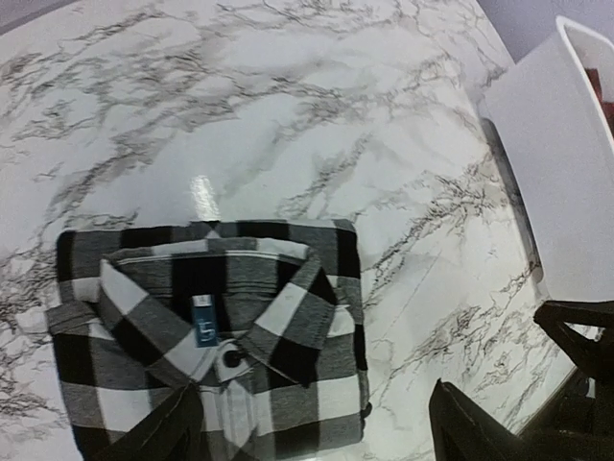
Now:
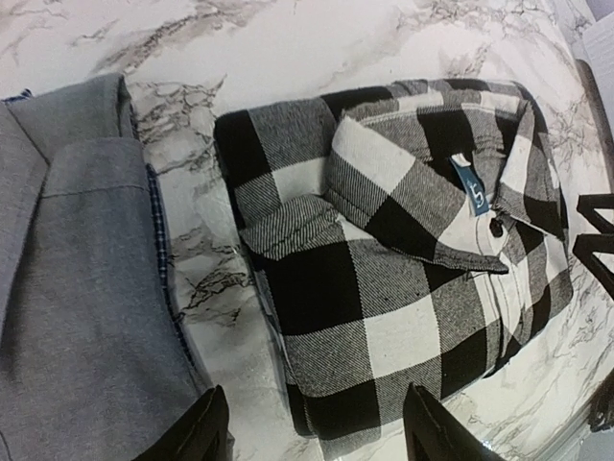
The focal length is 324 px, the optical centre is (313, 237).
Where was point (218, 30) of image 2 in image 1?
[132, 169]
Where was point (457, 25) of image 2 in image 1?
[336, 123]
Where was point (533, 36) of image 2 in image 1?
[428, 108]
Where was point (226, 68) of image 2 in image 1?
[139, 202]
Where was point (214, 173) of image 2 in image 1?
hidden
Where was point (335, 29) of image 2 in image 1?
[219, 155]
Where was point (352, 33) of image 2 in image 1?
[233, 156]
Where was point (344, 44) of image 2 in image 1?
[226, 168]
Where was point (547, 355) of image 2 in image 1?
hidden
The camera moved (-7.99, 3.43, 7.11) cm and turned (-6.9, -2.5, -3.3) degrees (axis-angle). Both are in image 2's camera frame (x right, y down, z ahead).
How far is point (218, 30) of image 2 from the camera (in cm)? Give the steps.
In image 1: (132, 169)
Lens distortion: too large to triangulate
Depth by eye ≈ 16.9 cm
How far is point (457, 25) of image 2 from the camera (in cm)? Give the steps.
In image 1: (336, 123)
Lens distortion: too large to triangulate
Depth by eye ≈ 21.7 cm
